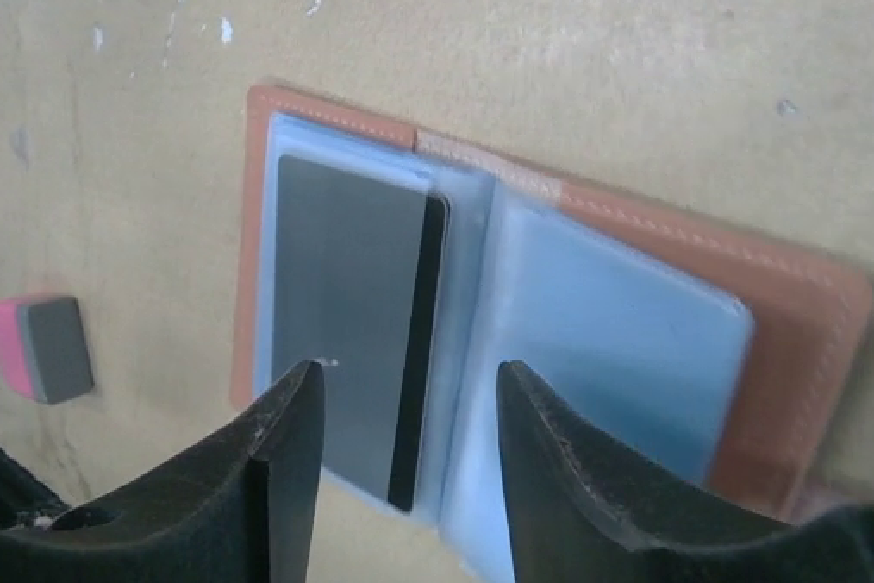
> The pink-and-grey eraser sits on which side of the fingers, left or right?
left
> Along the line the hand is pointing, how far ahead of the fingertips does the pink-and-grey eraser lie? (in m)
0.100 m
